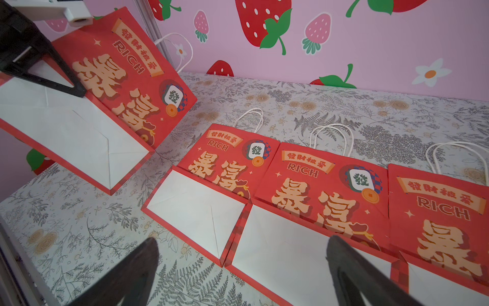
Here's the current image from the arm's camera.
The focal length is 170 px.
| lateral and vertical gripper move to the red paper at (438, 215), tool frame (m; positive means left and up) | (-0.301, -0.113) |
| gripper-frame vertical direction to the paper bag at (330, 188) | down |
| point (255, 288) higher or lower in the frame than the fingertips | lower |
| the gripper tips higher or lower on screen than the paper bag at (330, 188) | lower |
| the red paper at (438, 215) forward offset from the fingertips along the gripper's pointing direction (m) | 0.133 |
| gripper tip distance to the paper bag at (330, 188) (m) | 0.272 |
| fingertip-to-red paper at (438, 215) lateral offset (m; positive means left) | -0.301 |
